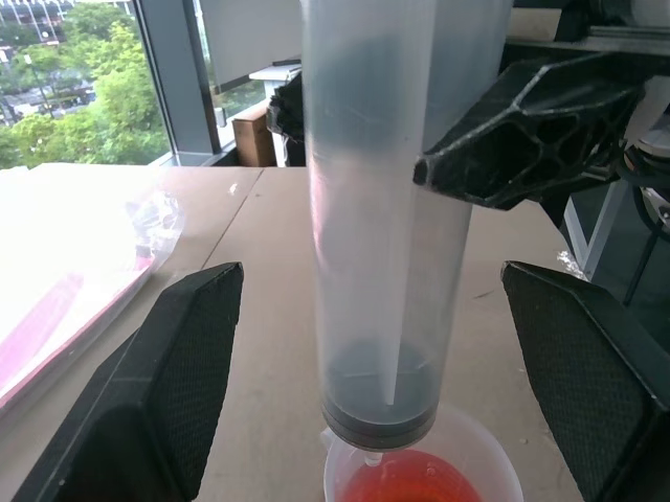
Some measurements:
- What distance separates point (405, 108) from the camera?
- Roughly 82 millimetres.
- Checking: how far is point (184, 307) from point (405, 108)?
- Roughly 56 millimetres.
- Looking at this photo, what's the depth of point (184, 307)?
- Roughly 72 millimetres.
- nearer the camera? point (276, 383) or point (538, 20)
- Point (538, 20).
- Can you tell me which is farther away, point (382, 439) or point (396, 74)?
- Point (382, 439).
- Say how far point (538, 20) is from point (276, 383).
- Roughly 275 millimetres.
